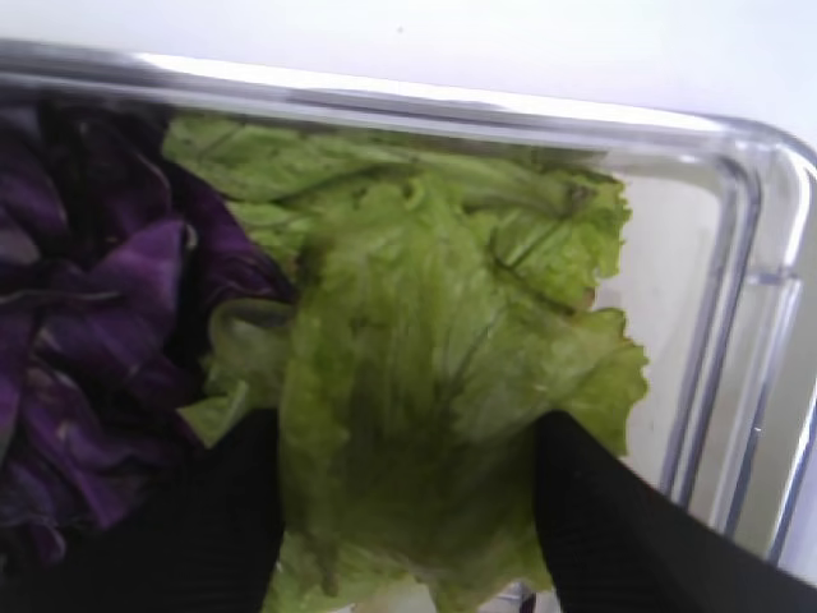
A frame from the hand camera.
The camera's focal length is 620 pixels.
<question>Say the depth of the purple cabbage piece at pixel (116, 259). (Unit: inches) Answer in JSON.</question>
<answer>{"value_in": 4.8}</answer>
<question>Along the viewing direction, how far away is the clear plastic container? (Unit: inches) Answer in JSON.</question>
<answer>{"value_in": 5.7}</answer>
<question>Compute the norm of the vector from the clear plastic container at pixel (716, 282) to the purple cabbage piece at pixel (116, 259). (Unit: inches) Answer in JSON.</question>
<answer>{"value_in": 5.1}</answer>
